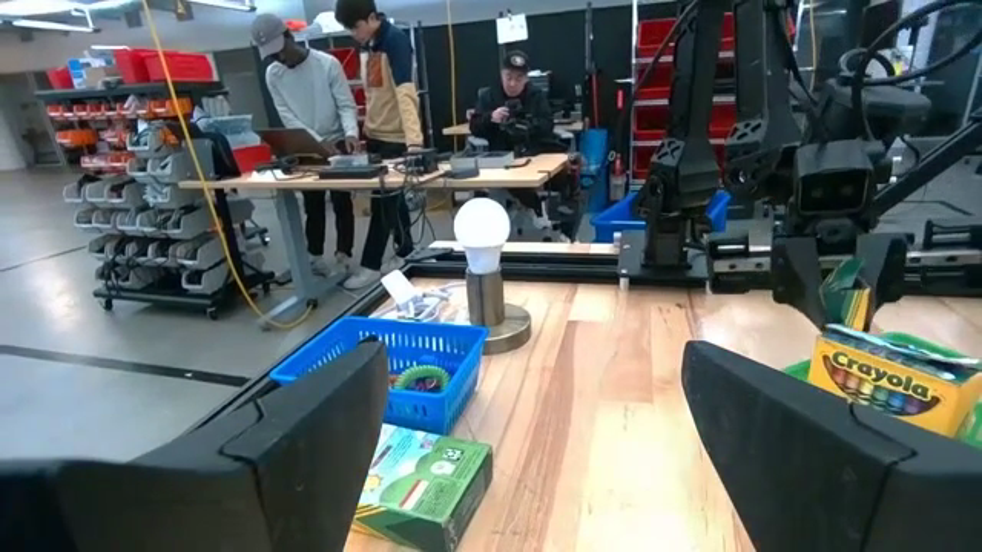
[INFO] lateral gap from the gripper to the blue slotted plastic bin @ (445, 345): 2 inches left
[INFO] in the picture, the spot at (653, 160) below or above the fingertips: above
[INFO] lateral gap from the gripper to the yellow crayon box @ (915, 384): 9 inches right
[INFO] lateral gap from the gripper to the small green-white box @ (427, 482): 2 inches left
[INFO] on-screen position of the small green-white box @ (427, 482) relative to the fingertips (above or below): below
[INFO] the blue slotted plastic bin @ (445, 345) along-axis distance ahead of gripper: 12 inches
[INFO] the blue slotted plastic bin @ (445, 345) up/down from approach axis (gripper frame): 6 inches down
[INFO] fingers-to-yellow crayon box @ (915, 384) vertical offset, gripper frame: 4 inches down
